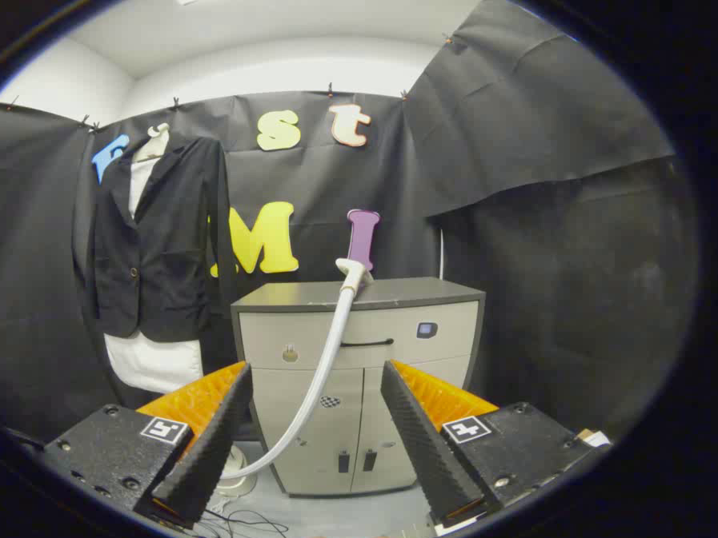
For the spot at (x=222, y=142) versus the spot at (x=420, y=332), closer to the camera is the spot at (x=420, y=332).
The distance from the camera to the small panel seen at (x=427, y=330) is 50.7 centimeters.
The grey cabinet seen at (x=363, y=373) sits 50.2 centimeters from the camera.
